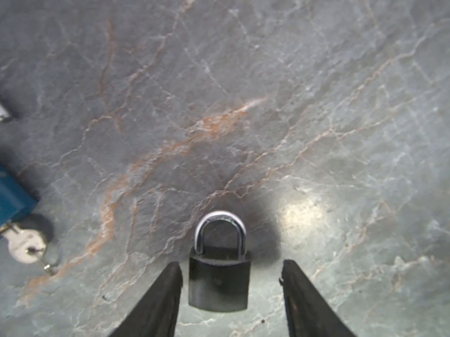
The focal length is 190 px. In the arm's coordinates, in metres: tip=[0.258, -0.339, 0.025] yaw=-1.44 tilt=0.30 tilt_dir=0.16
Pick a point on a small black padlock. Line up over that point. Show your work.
Small black padlock: at (219, 280)
Where the gripper would land: (226, 275)
Offset right in the picture: about -0.003 m
Offset up in the picture: about -0.002 m
Picture right, in the arm's axes = (cos(yaw), sin(yaw)) = (cos(-1.44), sin(-1.44)) = (0.130, -0.991)
Picture up, in the arm's axes = (-sin(yaw), cos(yaw)) = (0.991, 0.130)
Move = offset right * picture right + offset up * picture up = -0.003 * (0.130, -0.991) + (-0.002) * (0.991, 0.130) = (-0.002, 0.003) m
Target = tip + move = (0.258, -0.339) + (-0.002, 0.003) = (0.256, -0.336) m
Distance to move = sqrt((-0.002)^2 + 0.003^2) = 0.004 m
Lined up before the move (within 0.02 m)? 0.004 < 0.02, so yes
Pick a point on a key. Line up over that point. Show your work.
Key: at (26, 245)
Where the gripper would land: (226, 275)
Offset right in the picture: about -0.104 m
Offset up in the picture: about 0.011 m
Picture right, in the arm's axes = (cos(yaw), sin(yaw)) = (cos(-1.44), sin(-1.44)) = (0.130, -0.991)
Picture up, in the arm's axes = (-sin(yaw), cos(yaw)) = (0.991, 0.130)
Move = offset right * picture right + offset up * picture up = -0.104 * (0.130, -0.991) + 0.011 * (0.991, 0.130) = (-0.003, 0.104) m
Target = tip + move = (0.258, -0.339) + (-0.003, 0.104) = (0.255, -0.235) m
Distance to move = sqrt((-0.003)^2 + 0.104^2) = 0.104 m
Lined up before the move (within 0.02 m)? 0.104 >= 0.02, so no
